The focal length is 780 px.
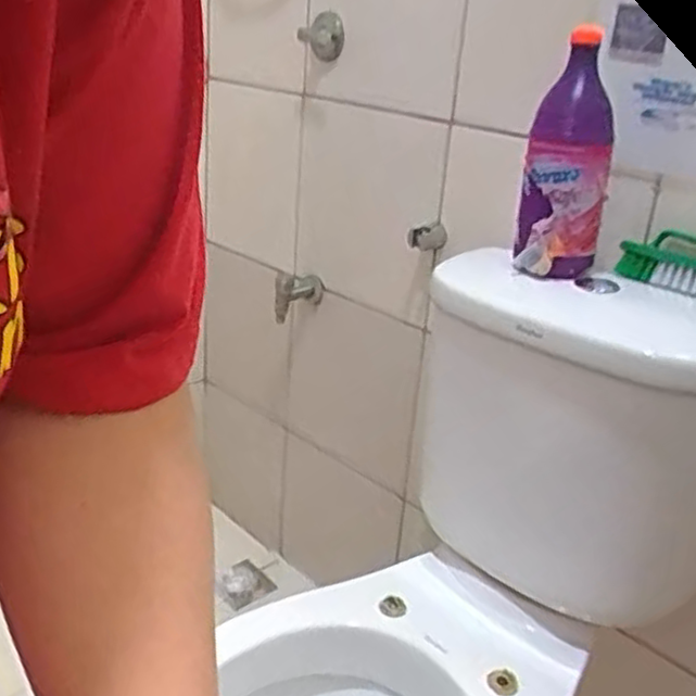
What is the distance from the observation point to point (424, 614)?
0.853 m

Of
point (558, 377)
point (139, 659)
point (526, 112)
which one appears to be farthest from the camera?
point (526, 112)

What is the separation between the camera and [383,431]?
1199 mm

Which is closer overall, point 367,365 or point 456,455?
point 456,455

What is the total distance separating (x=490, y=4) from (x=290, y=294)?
544 millimetres

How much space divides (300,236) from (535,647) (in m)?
0.684

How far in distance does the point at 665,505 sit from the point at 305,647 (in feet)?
1.437

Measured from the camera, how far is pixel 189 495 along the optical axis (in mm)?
304

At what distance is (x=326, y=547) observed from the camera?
1435 mm

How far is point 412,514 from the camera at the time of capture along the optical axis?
1.193 meters

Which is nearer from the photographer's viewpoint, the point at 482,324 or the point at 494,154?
the point at 482,324

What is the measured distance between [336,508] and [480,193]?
706 millimetres

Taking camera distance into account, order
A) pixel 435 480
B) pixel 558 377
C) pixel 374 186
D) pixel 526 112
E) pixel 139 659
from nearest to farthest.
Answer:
pixel 139 659 → pixel 558 377 → pixel 526 112 → pixel 435 480 → pixel 374 186

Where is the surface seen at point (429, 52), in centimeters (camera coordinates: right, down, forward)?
(10.1, -36.7, 98.1)

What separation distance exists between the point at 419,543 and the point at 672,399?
57.2cm

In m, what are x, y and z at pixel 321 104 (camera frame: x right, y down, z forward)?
(-0.037, -0.349, 1.133)

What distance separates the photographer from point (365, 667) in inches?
34.14

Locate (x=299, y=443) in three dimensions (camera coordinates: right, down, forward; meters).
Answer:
(-0.086, 0.168, 1.374)

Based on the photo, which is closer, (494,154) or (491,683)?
(491,683)

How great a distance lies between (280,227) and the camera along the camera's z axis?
4.080 ft

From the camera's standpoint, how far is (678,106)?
2.583ft

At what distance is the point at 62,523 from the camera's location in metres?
0.278

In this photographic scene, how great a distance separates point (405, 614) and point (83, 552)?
2.121 ft
